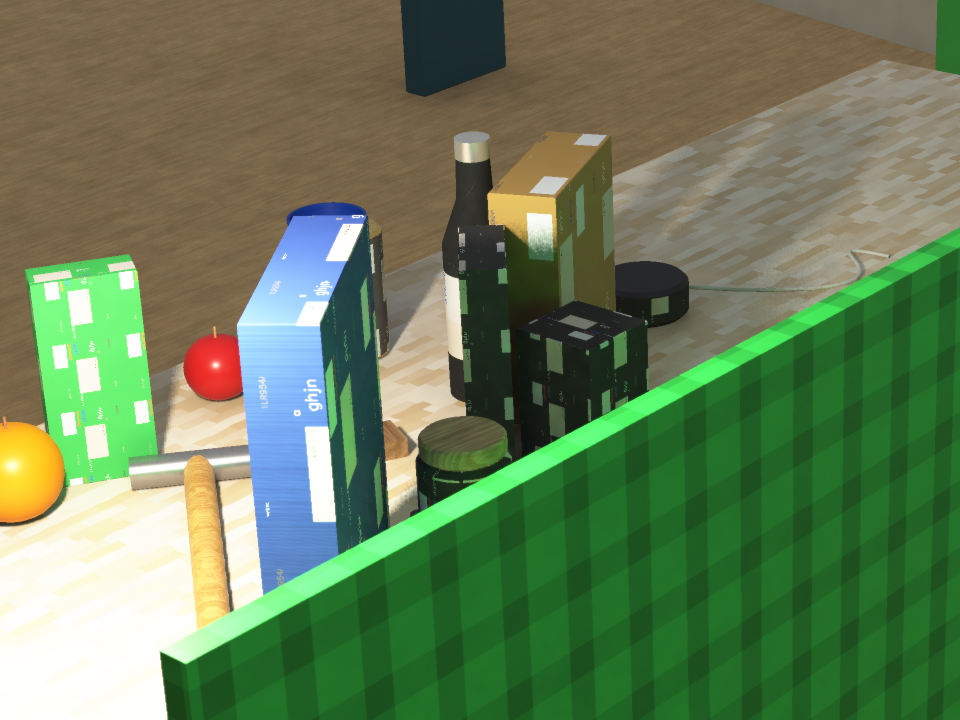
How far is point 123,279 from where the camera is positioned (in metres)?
1.957

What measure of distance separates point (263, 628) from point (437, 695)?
0.499 ft

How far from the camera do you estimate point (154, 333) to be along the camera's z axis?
14.243 feet

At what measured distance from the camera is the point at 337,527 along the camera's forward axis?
1.616 meters

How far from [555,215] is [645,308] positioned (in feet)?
0.905

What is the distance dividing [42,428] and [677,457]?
821mm

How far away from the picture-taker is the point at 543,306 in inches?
79.73

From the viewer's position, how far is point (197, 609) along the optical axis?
5.832ft

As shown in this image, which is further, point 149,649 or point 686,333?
point 686,333

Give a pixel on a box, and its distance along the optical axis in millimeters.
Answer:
[577, 369], 1926 millimeters

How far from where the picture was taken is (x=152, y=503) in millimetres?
1978

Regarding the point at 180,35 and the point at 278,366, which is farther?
the point at 180,35

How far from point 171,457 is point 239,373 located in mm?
155

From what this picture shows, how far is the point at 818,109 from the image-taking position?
2795 mm

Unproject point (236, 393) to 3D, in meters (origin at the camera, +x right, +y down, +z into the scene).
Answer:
(-0.211, 0.029, 2.138)

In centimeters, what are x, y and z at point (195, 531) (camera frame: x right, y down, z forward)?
(-21.7, 13.1, 187.9)

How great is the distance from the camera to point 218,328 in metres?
4.348

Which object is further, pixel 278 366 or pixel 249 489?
pixel 249 489
